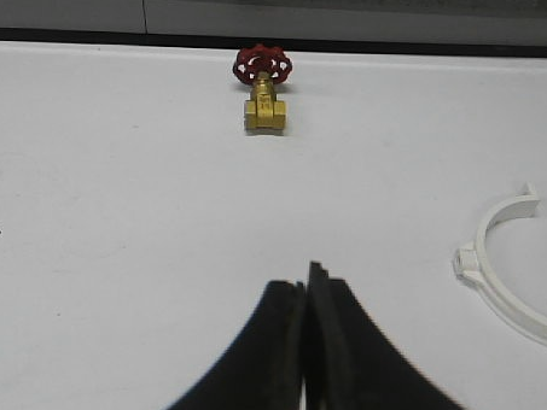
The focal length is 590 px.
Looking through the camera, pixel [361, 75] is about 22.1 inches away.
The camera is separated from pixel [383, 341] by 3.8 inches.
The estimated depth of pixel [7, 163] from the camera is 18.1 inches.
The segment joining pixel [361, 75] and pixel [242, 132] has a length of 5.6 inches.
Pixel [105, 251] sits 16.2 inches from the camera.
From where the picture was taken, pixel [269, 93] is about 19.6 inches away.
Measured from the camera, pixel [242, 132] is 19.7 inches away.
